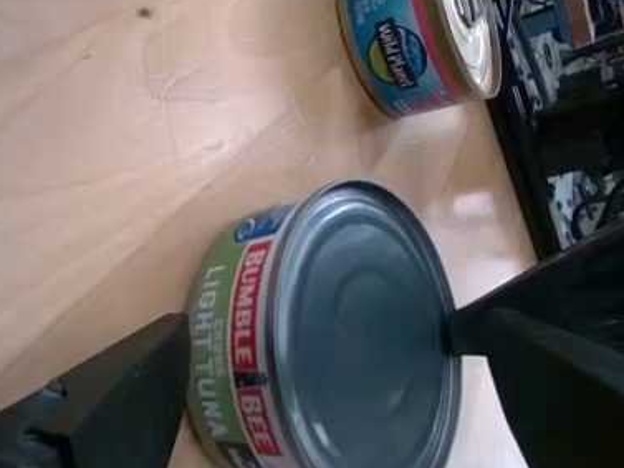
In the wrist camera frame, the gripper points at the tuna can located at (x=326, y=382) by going down.
